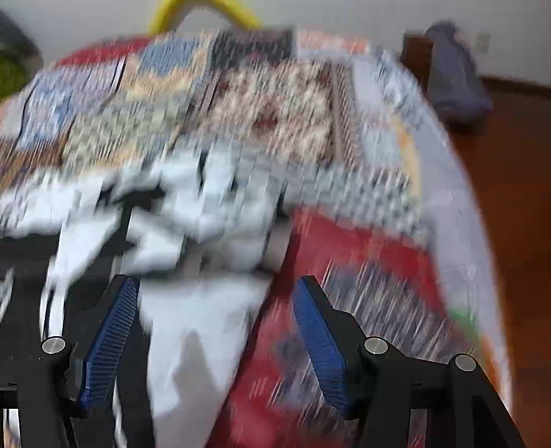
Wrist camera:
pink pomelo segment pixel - Not found
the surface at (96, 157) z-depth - 0.392 metres
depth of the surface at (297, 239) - 0.228 metres
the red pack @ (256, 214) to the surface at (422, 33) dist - Not in this picture
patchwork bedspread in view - Yes
